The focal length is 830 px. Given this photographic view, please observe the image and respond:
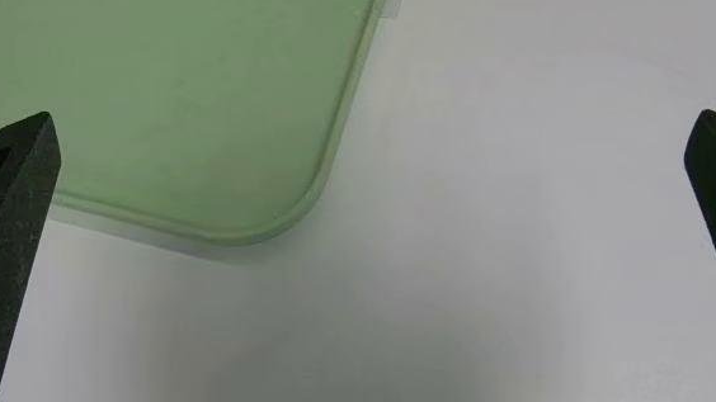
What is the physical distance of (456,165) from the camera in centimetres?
29.3

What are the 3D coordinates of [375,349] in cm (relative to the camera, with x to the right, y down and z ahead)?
(0.5, 4.8, 26.8)

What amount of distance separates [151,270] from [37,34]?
119 mm

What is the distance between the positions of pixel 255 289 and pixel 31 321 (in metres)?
0.080

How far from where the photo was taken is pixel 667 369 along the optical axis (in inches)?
10.20

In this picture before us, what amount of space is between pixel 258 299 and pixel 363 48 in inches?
4.07

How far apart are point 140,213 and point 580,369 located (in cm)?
15.7

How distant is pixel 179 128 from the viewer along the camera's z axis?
30.6 centimetres

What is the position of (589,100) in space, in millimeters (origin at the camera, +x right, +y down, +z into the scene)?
(82, -36, 299)

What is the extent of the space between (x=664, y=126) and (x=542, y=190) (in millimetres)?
49

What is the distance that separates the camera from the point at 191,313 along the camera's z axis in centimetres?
27.8

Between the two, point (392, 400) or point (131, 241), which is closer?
point (392, 400)

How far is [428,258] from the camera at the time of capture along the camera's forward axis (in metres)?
0.280

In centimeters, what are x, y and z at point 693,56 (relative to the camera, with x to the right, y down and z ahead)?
(12.0, -5.2, 30.3)

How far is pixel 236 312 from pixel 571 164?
125mm

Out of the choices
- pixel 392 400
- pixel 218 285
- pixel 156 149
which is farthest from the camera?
pixel 156 149

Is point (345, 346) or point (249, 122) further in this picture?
point (249, 122)

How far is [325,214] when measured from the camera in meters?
0.289

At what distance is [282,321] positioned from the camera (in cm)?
27.5

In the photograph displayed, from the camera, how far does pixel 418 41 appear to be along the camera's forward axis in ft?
1.034

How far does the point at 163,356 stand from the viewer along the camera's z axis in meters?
0.273

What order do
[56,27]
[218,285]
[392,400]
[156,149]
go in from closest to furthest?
1. [392,400]
2. [218,285]
3. [156,149]
4. [56,27]

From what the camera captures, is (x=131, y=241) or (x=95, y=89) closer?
(x=131, y=241)
